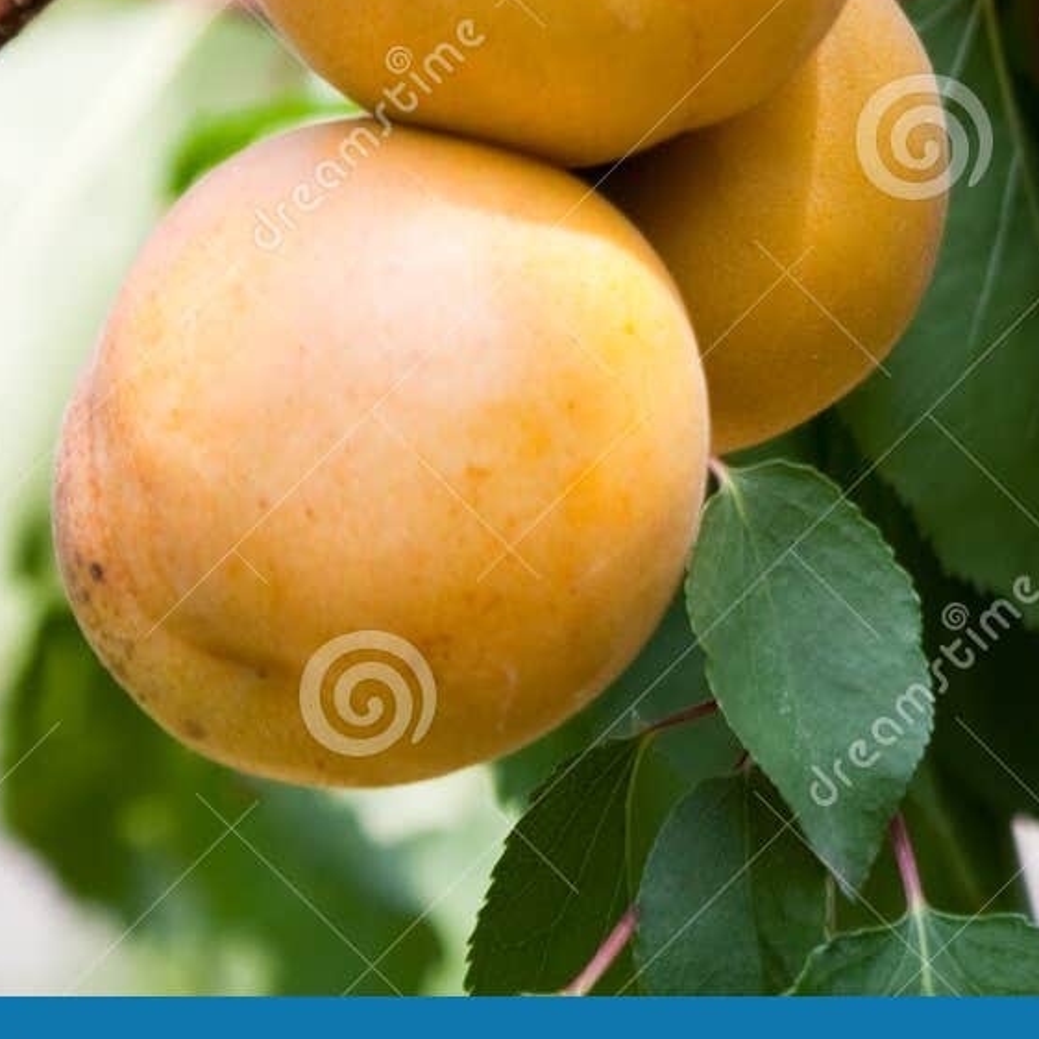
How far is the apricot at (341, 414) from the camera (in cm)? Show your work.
Endpoints: (379, 121), (379, 790)
Actual size ≈ 4.6 cm
Apparent size = 790 - 121 = 669 px
Focal length ≈ 12600 px
Distance from the camera = focal length × actual size / apparent size = 12600 × 4.6 / 669 = 86.6 cm
